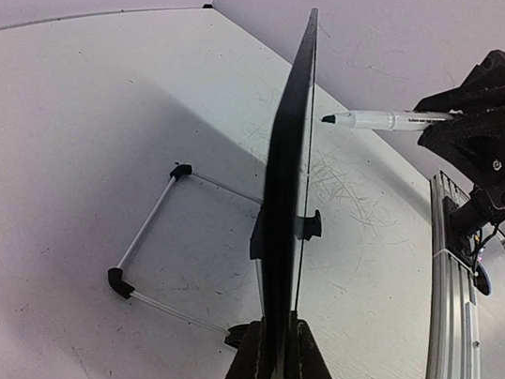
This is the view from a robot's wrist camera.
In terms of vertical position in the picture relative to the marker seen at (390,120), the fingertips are further down.
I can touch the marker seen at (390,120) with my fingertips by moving 5cm to the right, 5cm up and 7cm forward.
